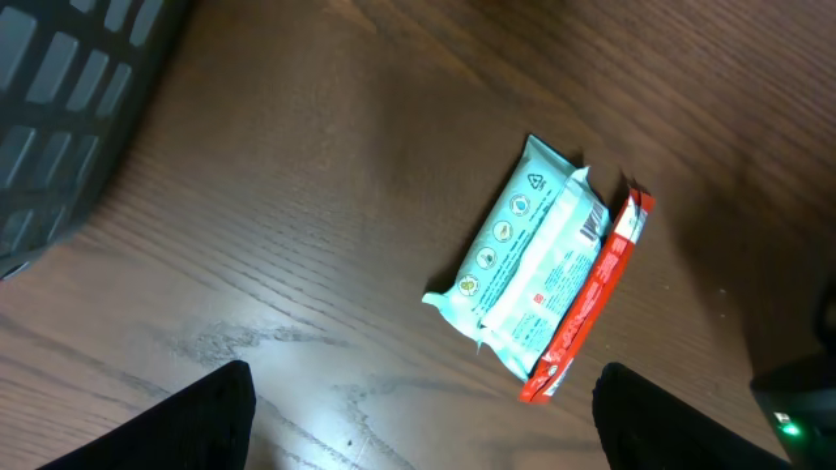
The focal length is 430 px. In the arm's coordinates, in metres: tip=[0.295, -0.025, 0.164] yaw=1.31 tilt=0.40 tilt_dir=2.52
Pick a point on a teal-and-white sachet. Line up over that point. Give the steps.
Teal-and-white sachet: at (530, 255)
Where the gripper would land: (378, 266)
Gap right in the image ~ 0.089 m
Gap up in the image ~ 0.009 m
Image right, in the arm's axes = (cos(yaw), sin(yaw)) = (cos(1.31), sin(1.31)) = (0.258, 0.966)
Image up, in the arm's axes = (-sin(yaw), cos(yaw)) = (-0.966, 0.258)
Move = gap right * image right + gap up * image up = 0.089 * (0.258, 0.966) + 0.009 * (-0.966, 0.258) = (0.014, 0.088) m
New position = tip + move = (0.295, -0.025) + (0.014, 0.088) = (0.309, 0.063) m
Length of the move = sqrt(0.014**2 + 0.088**2) = 0.089 m
Lined up to begin with (within 0.02 m)? 0.089 >= 0.02, so no
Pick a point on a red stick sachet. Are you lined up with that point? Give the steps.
Red stick sachet: at (589, 307)
Where the gripper would land: (378, 266)
Gap right in the image ~ 0.130 m
Gap up in the image ~ -0.024 m
Image right, in the arm's axes = (cos(yaw), sin(yaw)) = (cos(1.31), sin(1.31)) = (0.258, 0.966)
Image up, in the arm's axes = (-sin(yaw), cos(yaw)) = (-0.966, 0.258)
Move = gap right * image right + gap up * image up = 0.130 * (0.258, 0.966) + (-0.024) * (-0.966, 0.258) = (0.057, 0.119) m
New position = tip + move = (0.295, -0.025) + (0.057, 0.119) = (0.352, 0.094) m
Length of the move = sqrt(0.057**2 + 0.119**2) = 0.132 m
Lined up (within 0.02 m)? 0.132 >= 0.02, so no
